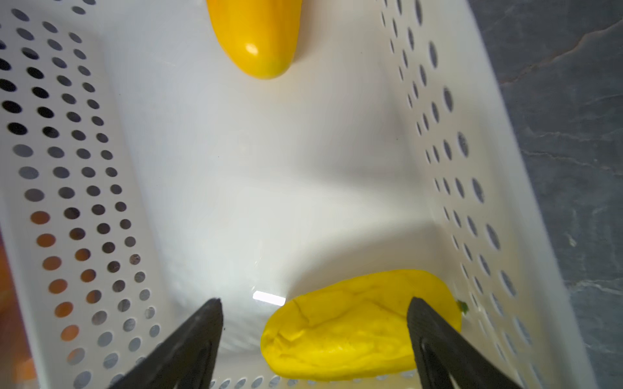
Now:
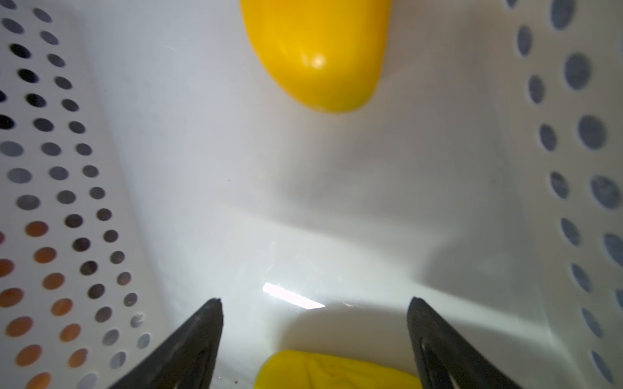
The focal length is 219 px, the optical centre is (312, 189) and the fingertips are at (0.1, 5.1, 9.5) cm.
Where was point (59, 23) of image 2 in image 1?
[88, 43]
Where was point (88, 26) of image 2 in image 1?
[110, 46]
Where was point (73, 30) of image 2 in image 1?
[98, 50]
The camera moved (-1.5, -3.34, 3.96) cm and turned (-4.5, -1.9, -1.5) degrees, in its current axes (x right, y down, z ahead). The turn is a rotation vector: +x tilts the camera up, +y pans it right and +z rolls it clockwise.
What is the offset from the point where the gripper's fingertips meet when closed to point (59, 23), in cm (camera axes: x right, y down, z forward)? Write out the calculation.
Same point in image 1: (88, 43)
Lens distortion: small
Without the rotation = (88, 43) rotated by (4.5, 1.9, 1.5) degrees = (94, 16)
Parallax in x = 94 - 59 = 35 px
Pixels from centre = 94 - 312 = -218 px
Depth = (focal length × move right - pixels from centre × move ahead) / parallax = (219 × (-1.5) - (-218) × 3.96) / 35 = (-328.5 - (-863.28)) / 35 = 534.78 / 35 = 15.3 cm
Right of the camera ≈ -17.8 cm
Down from the camera ≈ -10.9 cm
Offset = (right, down, depth) - fingertips = (-17.8, -10.9, 15.3) - (0.1, 5.1, 9.5) = (-17.9, -16.0, 5.8) cm
Between the fingers? no
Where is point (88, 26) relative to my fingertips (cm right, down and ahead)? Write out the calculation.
Same point in image 1: (110, 46)
Lens distortion: small
Without the rotation = (110, 46) rotated by (4.5, 1.9, 1.5) degrees = (116, 20)
Parallax in x = 116 - 88 = 28 px
Pixels from centre = 116 - 312 = -196 px
Depth = (focal length × move right - pixels from centre × move ahead) / parallax = (219 × (-1.5) - (-196) × 3.96) / 28 = (-328.5 - (-776.16)) / 28 = 447.66 / 28 = 16.0 cm
Right of the camera ≈ -16.5 cm
Down from the camera ≈ -11.2 cm
Offset = (right, down, depth) - fingertips = (-16.5, -11.2, 16.0) - (0.1, 5.1, 9.5) = (-16.6, -16.3, 6.5) cm
Between the fingers? no
